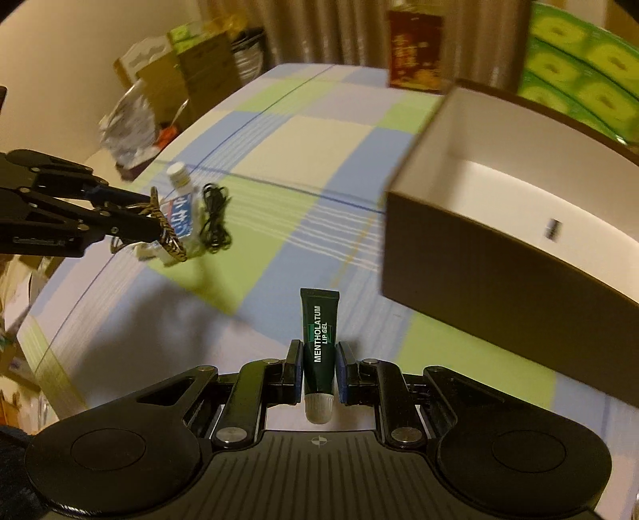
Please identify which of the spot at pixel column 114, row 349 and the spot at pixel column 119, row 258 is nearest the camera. the spot at pixel column 114, row 349
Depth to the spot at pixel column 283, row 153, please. 15.5 in
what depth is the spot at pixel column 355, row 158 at 14.4 in
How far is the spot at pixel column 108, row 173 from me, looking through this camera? 40.6 in
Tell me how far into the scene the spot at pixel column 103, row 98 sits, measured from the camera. 43.7 in
